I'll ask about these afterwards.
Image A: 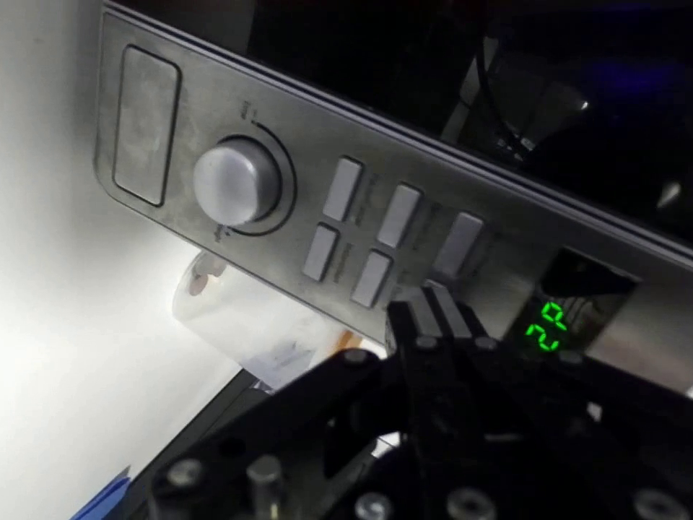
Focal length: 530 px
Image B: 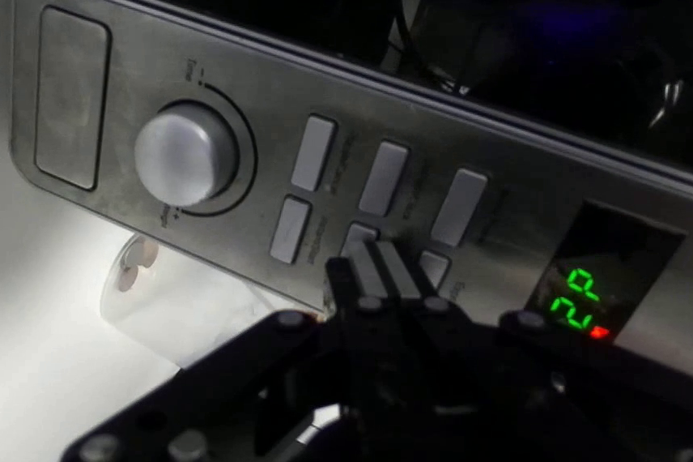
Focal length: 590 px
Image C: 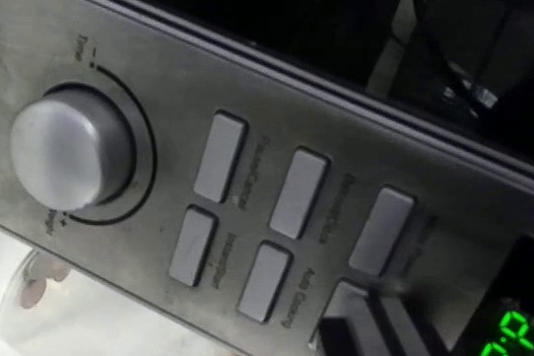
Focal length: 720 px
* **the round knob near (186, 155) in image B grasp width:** 3.5 centimetres.
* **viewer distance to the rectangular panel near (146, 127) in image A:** 22.3 centimetres.
